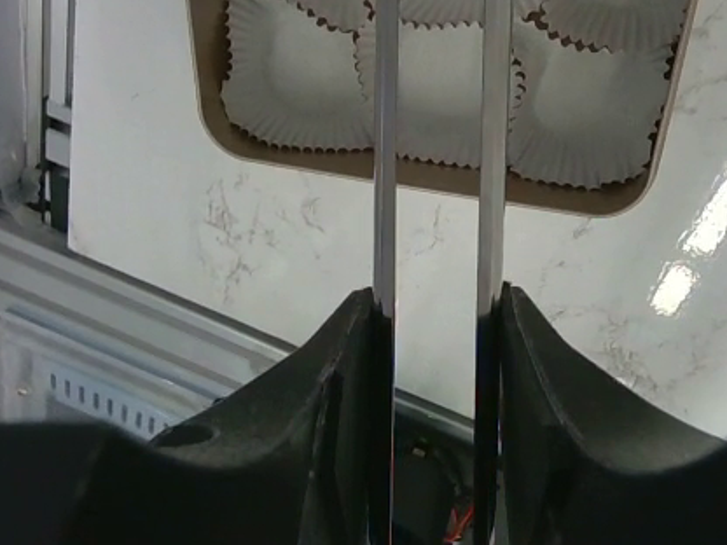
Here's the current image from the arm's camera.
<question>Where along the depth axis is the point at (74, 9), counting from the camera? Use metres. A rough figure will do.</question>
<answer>0.36 metres.</answer>
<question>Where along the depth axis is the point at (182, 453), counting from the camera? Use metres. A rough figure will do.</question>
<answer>0.07 metres.</answer>
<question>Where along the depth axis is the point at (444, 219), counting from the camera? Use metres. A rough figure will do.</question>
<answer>0.34 metres.</answer>
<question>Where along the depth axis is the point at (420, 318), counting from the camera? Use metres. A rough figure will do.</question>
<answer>0.38 metres.</answer>
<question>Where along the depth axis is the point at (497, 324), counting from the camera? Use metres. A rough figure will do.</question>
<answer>0.13 metres.</answer>
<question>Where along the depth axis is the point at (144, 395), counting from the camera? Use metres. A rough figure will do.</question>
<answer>0.48 metres.</answer>
